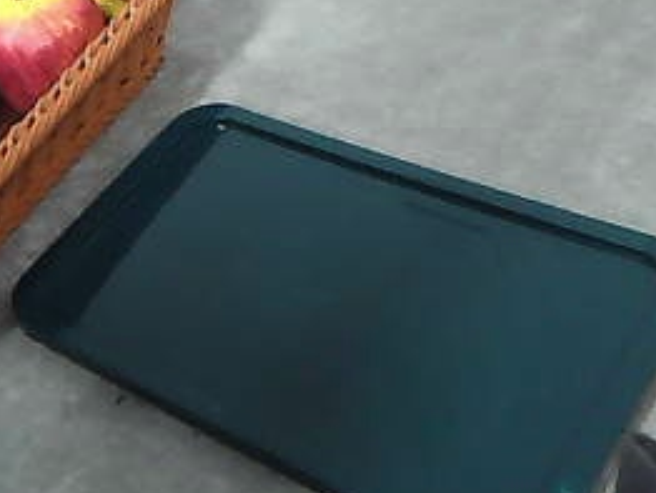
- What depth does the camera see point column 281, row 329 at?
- ~48.8 cm
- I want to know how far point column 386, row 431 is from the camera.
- ~44.5 cm
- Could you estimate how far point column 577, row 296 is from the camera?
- ~47.8 cm
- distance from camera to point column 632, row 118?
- ~55.0 cm
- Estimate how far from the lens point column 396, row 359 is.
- ~46.8 cm
